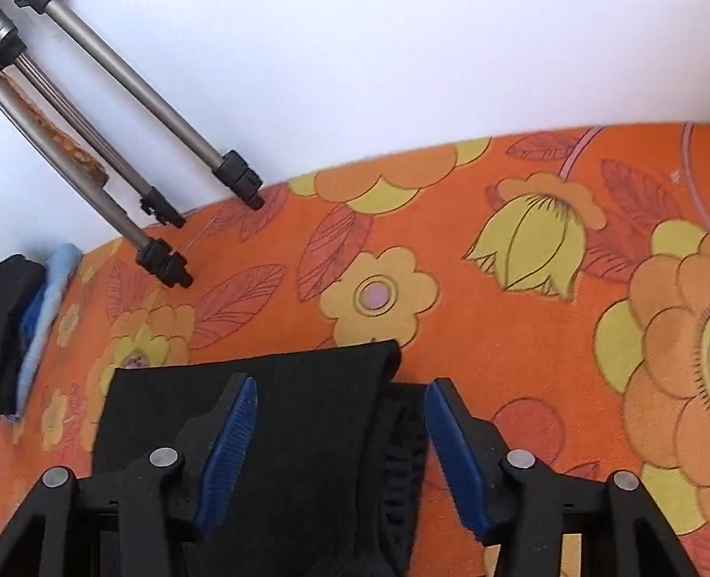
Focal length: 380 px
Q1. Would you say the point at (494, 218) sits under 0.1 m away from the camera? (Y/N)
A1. N.

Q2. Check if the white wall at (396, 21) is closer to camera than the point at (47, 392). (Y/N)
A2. Y.

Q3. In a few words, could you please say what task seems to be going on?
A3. Folding or picking up dark cloth

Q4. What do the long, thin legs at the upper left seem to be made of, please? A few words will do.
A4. Metal with black plastic fittings

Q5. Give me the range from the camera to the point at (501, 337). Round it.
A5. 0.17 m.

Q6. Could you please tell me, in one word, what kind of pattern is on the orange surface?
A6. Floral

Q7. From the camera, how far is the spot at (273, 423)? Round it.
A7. 0.16 m.

